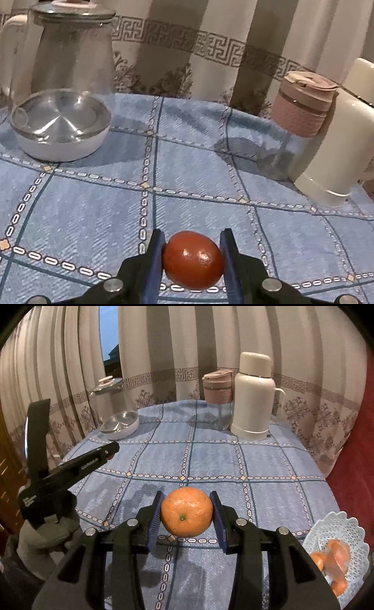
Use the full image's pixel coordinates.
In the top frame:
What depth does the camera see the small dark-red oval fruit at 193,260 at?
~104 millimetres

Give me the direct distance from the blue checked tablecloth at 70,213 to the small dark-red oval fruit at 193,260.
~176 millimetres

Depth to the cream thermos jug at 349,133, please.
~335 millimetres

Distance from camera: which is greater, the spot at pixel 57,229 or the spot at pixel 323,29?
the spot at pixel 323,29

